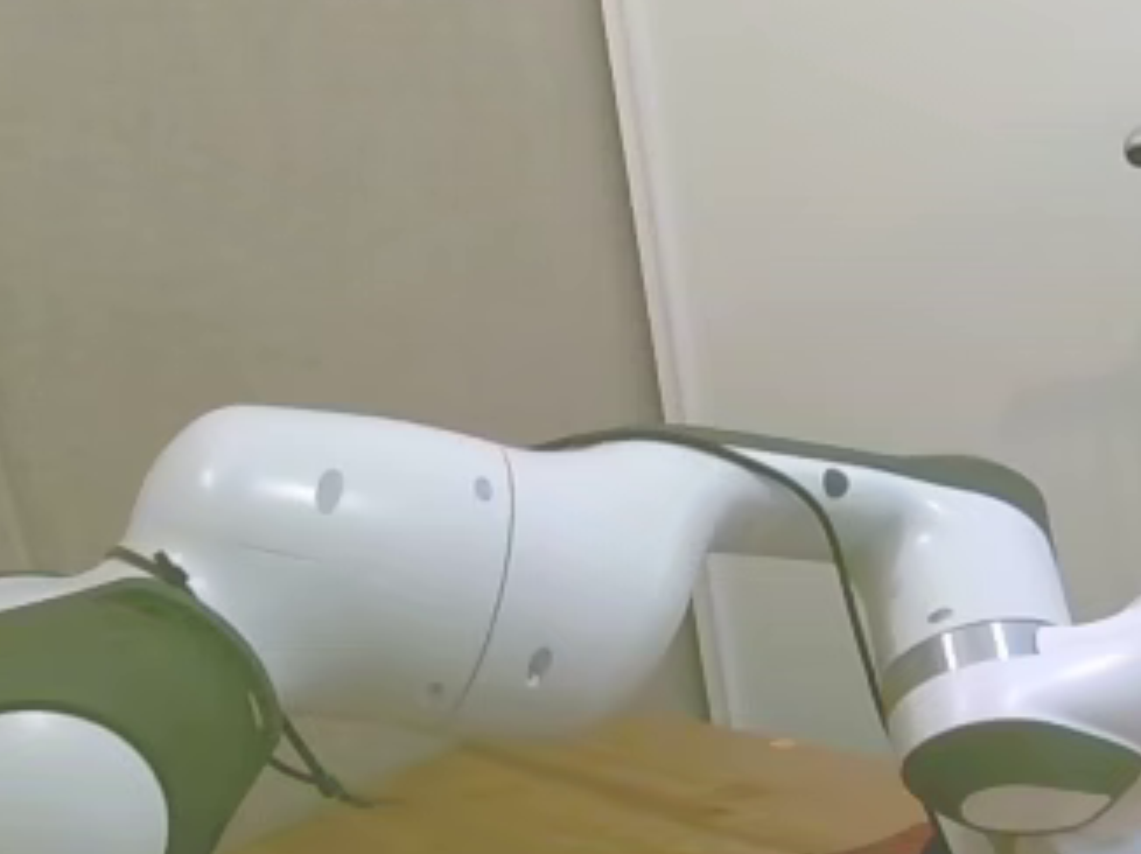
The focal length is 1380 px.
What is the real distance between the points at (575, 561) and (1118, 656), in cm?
25.6
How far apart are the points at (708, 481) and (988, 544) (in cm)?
15.3
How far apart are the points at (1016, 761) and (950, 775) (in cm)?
2.9
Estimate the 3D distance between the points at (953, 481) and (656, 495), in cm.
18.9
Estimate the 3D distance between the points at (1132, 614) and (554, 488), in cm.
27.3
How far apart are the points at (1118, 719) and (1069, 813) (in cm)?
5.0
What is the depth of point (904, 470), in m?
0.643
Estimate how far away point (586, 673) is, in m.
0.464
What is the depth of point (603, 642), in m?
0.464
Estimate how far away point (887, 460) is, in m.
0.642
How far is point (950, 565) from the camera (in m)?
0.623
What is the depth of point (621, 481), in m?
0.500
